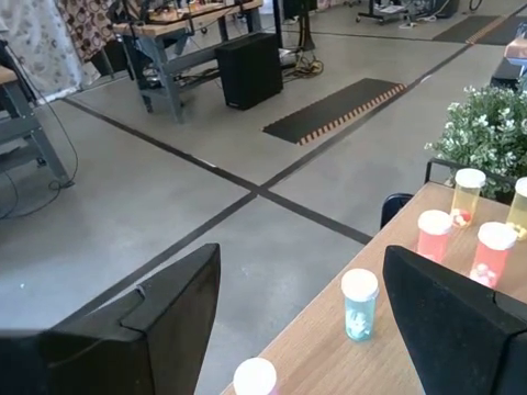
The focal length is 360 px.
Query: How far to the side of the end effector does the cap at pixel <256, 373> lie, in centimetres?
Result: 2 cm left
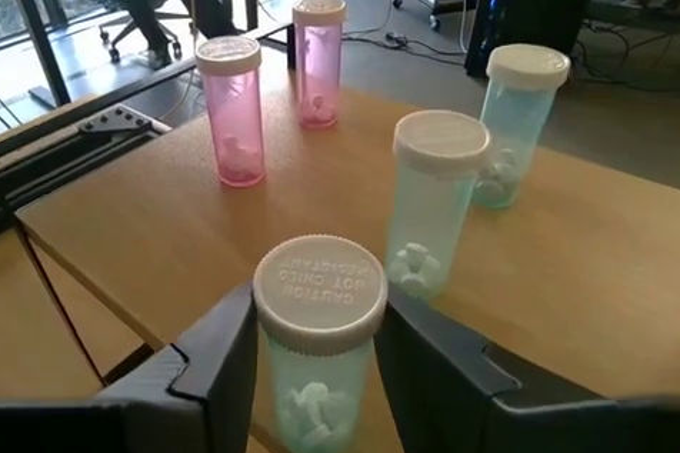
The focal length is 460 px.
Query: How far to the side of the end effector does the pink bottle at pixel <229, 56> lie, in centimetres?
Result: 3 cm left
